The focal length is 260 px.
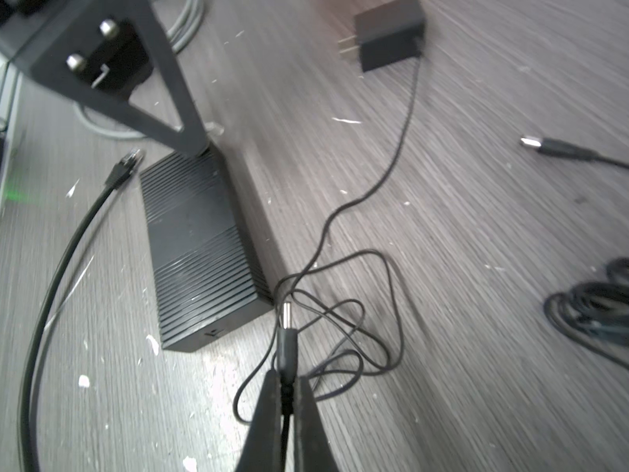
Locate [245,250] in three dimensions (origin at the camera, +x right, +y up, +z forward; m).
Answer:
(-0.044, -0.009, 0.164)

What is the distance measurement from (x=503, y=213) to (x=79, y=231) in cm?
33.0

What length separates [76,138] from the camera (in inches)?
11.92

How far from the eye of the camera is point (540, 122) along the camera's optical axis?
18.0 cm

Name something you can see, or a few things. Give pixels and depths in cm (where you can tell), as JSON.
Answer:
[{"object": "black barrel plug", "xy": [286, 327]}, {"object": "small port", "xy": [213, 332], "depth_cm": 16.1}]

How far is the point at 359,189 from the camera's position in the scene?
19.1cm

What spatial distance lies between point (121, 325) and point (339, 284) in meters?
0.169

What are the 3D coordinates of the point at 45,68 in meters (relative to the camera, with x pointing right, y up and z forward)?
(-0.123, 0.072, 0.112)

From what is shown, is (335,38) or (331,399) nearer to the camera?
(331,399)

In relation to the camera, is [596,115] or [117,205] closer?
[596,115]

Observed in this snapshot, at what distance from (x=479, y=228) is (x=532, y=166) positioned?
5.0 cm

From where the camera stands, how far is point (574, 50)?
194mm

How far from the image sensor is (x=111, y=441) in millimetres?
162

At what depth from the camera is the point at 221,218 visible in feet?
0.575

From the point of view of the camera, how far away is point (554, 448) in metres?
0.122

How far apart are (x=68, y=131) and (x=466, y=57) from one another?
43.7cm

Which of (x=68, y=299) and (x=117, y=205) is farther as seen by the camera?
(x=117, y=205)

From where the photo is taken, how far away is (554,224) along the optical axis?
15.6cm
